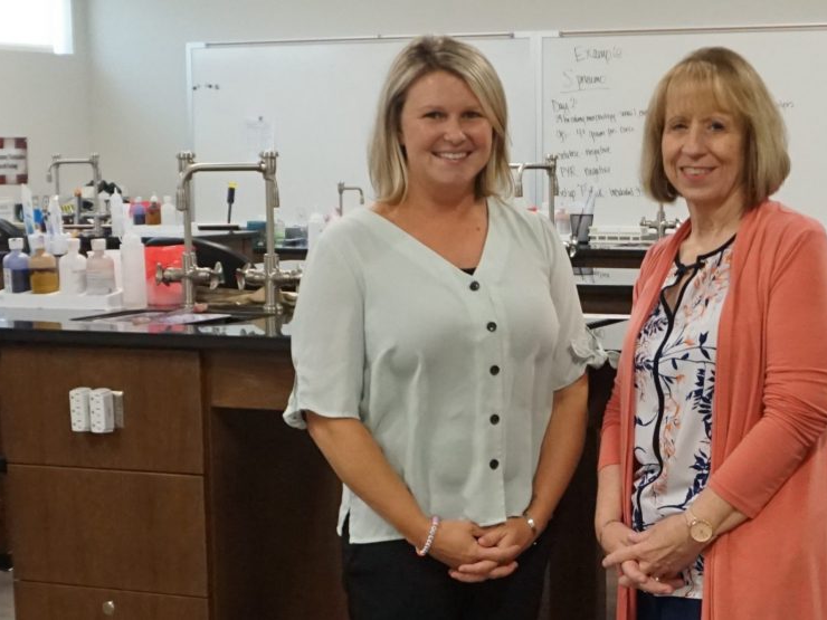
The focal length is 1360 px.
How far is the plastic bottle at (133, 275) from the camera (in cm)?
298.4
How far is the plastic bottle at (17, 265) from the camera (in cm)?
304.3
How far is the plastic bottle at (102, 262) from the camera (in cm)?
296.1
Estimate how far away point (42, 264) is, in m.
3.025
